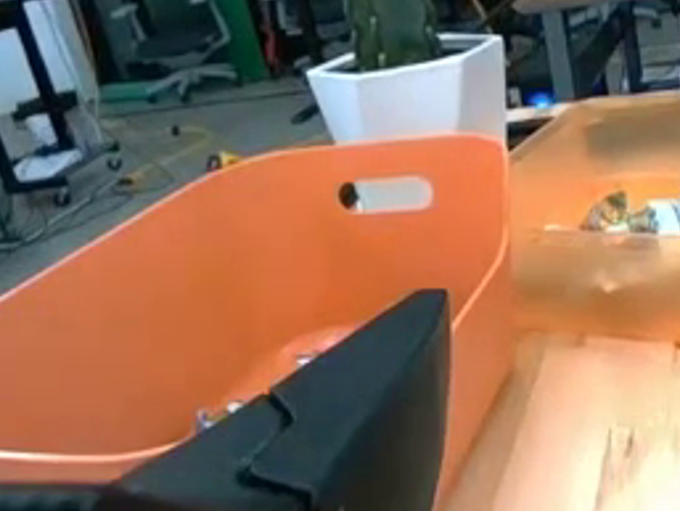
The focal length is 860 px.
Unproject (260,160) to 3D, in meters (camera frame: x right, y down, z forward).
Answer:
(-0.044, -0.057, 0.521)

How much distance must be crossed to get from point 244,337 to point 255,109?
4.153 meters

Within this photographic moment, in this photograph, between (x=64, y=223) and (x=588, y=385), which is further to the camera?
(x=64, y=223)

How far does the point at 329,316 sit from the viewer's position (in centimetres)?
54.0

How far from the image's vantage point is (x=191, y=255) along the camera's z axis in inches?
19.68

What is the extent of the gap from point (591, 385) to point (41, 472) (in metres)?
0.253

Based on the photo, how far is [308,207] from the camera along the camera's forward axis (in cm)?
52.4

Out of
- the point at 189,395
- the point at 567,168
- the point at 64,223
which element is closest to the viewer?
the point at 189,395

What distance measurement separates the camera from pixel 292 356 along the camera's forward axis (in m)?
0.527

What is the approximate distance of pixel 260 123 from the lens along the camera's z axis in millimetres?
4236

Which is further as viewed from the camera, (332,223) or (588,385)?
(332,223)

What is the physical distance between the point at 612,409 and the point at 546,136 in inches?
11.29

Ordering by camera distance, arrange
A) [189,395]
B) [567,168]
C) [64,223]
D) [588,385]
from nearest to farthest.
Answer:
[588,385] < [189,395] < [567,168] < [64,223]

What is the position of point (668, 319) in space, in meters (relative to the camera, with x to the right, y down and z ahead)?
(0.169, 0.034, 0.426)

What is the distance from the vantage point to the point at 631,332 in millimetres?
444

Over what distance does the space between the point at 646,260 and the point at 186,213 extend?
0.251 m

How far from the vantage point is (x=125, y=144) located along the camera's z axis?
4.452 metres

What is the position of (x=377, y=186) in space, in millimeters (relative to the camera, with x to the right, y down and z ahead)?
(23, -40, 504)

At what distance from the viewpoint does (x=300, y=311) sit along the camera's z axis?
0.539 meters

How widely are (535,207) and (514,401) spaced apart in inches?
8.51

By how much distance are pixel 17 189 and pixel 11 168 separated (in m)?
0.105

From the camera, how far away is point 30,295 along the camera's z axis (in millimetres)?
423

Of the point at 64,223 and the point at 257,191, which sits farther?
the point at 64,223
